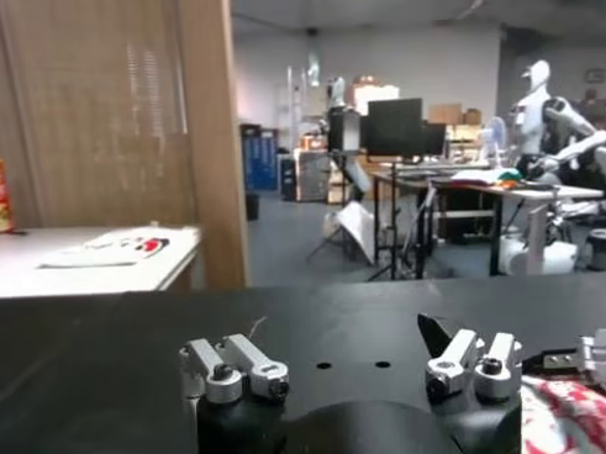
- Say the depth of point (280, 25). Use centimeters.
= 699.8
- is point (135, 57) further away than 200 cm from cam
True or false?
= False
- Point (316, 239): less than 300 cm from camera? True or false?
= False
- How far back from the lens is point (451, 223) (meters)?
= 4.100
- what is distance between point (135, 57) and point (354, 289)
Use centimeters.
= 113.9
